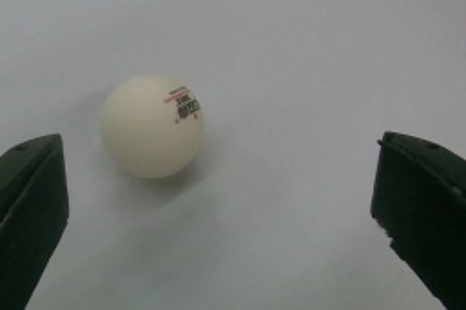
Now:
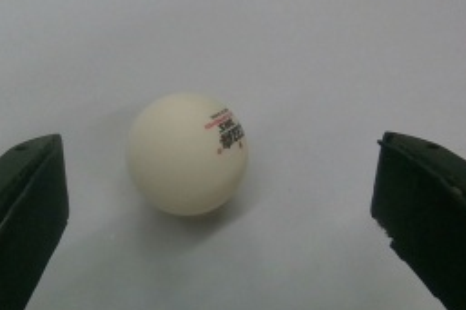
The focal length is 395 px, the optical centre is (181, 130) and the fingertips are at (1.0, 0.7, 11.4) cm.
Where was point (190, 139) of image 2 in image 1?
[152, 112]
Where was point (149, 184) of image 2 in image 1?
[120, 152]
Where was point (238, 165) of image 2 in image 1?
[194, 134]
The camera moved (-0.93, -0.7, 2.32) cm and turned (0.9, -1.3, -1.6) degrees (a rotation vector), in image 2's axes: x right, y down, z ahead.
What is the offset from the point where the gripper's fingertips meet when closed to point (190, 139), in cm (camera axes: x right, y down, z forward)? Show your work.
Match in image 1: (152, 112)
Lens distortion: small
Corrected for the turn = (152, 112) rotated by (-0.9, 1.3, 1.6) degrees = (161, 118)
Disparity in x = 161 - 190 = -29 px
Pixels from centre = 161 - 181 = -20 px
Depth = (focal length × move right - pixels from centre × move ahead) / disparity = (395 × (-0.93) - (-20) × 2.32) / (-29) = (-367.35 - (-46.4)) / (-29) = -320.95 / (-29) = 11.1 cm
Right of the camera = (x - centre x) × depth / focal length = (190 - 181) × 11.1 / 395 = 0.3 cm
Down from the camera = (y - centre y) × depth / focal length = (139 - 130) × 11.1 / 395 = 0.3 cm
Offset = (right, down, depth) - fingertips = (0.3, 0.3, 11.1) - (1.0, 0.7, 11.4) = (-0.7, -0.4, -0.3) cm
Between the fingers? yes
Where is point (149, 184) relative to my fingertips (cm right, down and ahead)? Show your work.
Match in image 1: (120, 152)
Lens distortion: small
Corrected for the turn = (120, 152) rotated by (-0.9, 1.3, 1.6) degrees = (128, 157)
Disparity in y = 157 - 184 = -27 px
Pixels from centre = 157 - 130 = 27 px
Depth = (focal length × move down - pixels from centre × move ahead) / disparity = (395 × (-0.7) - 27 × 2.32) / (-27) = (-276.5 - 62.64) / (-27) = -339.14 / (-27) = 12.6 cm
Right of the camera = (x - centre x) × depth / focal length = (149 - 181) × 12.6 / 395 = -1.0 cm
Down from the camera = (y - centre y) × depth / focal length = (184 - 130) × 12.6 / 395 = 1.7 cm
Offset = (right, down, depth) - fingertips = (-1.0, 1.7, 12.6) - (1.0, 0.7, 11.4) = (-2.0, 1.0, 1.2) cm
Between the fingers? maybe
